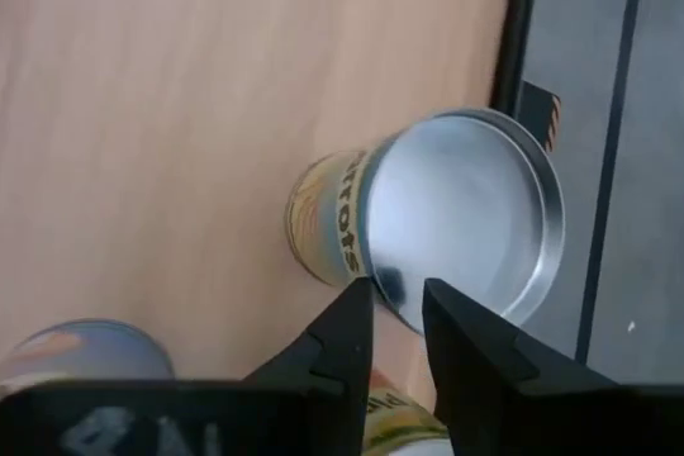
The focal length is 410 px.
The end effector points straight at the can seen at (86, 348) after shifting 0.103 metres left and 0.032 metres down.
In the pointing direction, the distance still to close between the jaws and the can seen at (86, 348) is 0.018 metres.
